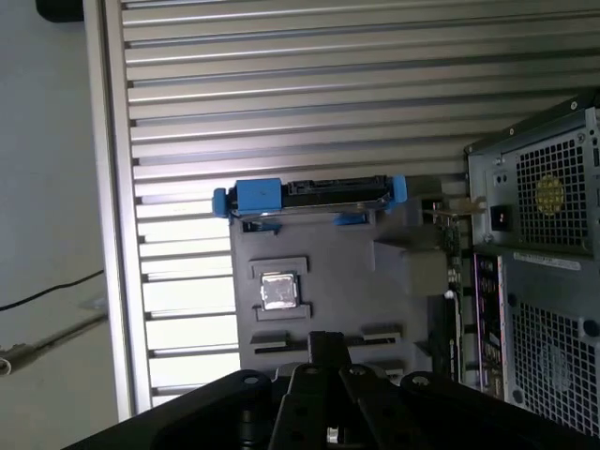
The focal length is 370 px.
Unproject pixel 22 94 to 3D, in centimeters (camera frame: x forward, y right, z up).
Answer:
(119.7, -91.1, 44.2)

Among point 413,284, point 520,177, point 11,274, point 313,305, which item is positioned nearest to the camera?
point 413,284

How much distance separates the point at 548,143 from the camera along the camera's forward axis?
27.2 centimetres

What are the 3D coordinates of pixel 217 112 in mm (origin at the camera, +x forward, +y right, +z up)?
(376, -84, 119)

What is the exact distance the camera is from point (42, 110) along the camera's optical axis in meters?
1.200

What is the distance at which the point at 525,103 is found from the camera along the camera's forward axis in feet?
1.239

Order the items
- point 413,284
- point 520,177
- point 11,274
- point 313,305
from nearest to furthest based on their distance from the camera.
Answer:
1. point 413,284
2. point 520,177
3. point 313,305
4. point 11,274

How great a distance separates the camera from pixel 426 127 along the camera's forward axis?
14.87 inches

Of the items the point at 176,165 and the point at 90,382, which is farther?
the point at 90,382

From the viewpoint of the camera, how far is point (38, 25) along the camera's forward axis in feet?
3.924

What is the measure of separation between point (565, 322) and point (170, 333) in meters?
0.343

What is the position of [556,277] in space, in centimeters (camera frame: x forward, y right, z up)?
(25.5, 17.8, -3.3)

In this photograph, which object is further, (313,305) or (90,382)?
(90,382)

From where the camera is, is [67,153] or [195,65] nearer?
[195,65]

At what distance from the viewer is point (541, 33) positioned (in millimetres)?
377

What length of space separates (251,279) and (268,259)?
2.7 centimetres

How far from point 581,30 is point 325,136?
28.5 centimetres

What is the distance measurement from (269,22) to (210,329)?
1.047 ft

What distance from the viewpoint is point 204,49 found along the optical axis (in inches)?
14.76

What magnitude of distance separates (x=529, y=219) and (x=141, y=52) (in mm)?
398

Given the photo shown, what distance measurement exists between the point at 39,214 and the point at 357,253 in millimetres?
1239

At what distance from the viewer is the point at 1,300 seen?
1.208 m

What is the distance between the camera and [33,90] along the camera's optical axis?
1.199m
